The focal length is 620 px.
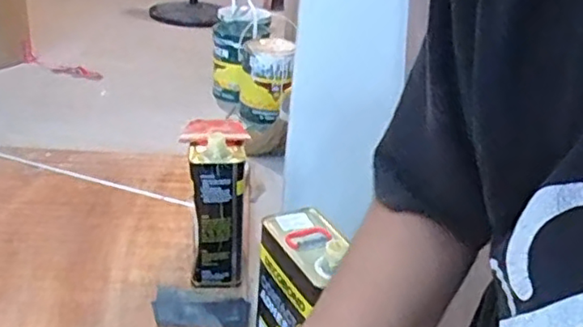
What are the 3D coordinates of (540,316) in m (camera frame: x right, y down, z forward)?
(0.105, 0.064, 0.260)

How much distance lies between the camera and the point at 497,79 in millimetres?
254

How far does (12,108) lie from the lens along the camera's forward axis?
1.694 m

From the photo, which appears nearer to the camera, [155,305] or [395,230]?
[395,230]

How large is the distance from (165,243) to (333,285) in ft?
2.829

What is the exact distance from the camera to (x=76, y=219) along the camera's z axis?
47.30 inches

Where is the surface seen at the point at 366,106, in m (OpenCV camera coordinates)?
(0.140, -0.107, 1.152)

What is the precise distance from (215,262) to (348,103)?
15.07 inches

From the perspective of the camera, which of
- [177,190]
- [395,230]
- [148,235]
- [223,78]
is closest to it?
[395,230]

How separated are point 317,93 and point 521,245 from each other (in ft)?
2.856

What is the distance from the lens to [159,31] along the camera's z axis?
8.062ft

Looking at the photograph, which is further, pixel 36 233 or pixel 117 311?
pixel 36 233

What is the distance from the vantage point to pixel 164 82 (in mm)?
2045

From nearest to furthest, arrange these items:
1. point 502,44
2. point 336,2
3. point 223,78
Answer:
point 502,44 → point 336,2 → point 223,78

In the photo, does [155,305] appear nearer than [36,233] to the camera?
Yes

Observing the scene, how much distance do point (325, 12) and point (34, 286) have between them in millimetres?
664

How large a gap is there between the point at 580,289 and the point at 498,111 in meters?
0.079

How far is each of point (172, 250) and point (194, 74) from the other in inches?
43.65

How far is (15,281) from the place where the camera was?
1.014 m

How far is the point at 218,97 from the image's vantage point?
70.63 inches

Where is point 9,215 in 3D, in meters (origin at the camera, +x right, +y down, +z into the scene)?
(-0.544, 0.101, 1.188)

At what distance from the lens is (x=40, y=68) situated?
1.927m

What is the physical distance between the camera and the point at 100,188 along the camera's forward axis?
1292mm
